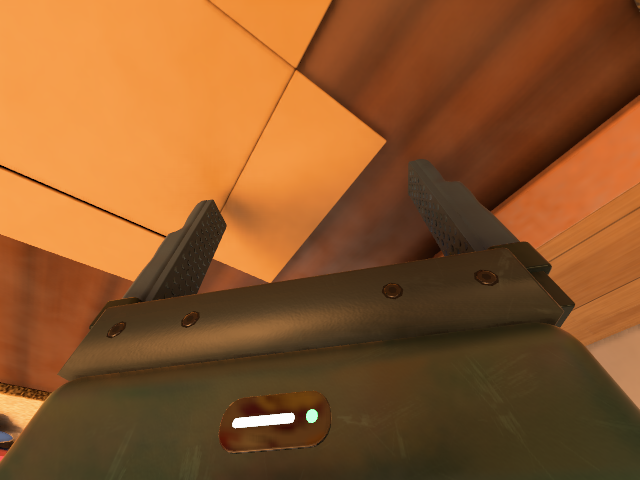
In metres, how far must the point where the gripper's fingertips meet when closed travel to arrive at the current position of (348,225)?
0.05

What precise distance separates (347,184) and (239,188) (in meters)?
0.07

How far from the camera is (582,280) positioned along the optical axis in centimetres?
136.9

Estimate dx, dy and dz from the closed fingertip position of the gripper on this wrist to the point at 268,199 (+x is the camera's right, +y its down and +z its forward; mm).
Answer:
(-28, 0, 16)

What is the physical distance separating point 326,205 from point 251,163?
53mm

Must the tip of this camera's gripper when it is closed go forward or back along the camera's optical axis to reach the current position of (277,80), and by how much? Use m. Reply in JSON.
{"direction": "back", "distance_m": 0.022}

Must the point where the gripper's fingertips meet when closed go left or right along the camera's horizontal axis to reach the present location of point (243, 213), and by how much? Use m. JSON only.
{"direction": "left", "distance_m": 0.046}

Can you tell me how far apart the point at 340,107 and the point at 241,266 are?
0.439 feet

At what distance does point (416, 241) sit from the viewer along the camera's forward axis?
19.6 centimetres

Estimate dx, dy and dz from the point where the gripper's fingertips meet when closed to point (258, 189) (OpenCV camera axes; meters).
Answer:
(-0.033, -0.006, 0.012)

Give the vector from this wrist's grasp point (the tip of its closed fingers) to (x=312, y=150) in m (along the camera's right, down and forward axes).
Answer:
(0.001, -0.026, -0.003)

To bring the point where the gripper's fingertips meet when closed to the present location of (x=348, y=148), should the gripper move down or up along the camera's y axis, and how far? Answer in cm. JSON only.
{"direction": "up", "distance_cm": 2.7}

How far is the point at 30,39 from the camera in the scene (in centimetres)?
11.7

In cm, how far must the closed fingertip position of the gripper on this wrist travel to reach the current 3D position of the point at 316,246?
5.6

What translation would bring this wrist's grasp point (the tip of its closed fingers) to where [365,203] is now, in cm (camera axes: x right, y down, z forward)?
(3.6, 0.1, 2.5)

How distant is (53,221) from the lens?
0.573ft

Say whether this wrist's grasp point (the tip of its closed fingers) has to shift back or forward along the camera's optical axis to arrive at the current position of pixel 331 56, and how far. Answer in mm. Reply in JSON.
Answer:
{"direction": "back", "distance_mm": 25}

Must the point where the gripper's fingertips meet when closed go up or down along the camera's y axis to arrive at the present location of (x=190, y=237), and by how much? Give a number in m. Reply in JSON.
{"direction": "down", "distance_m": 0.024}

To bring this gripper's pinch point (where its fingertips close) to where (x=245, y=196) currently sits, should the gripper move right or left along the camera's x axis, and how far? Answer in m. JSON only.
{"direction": "left", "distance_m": 0.042}

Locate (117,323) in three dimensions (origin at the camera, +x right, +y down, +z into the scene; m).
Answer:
(-0.054, 0.022, 0.069)
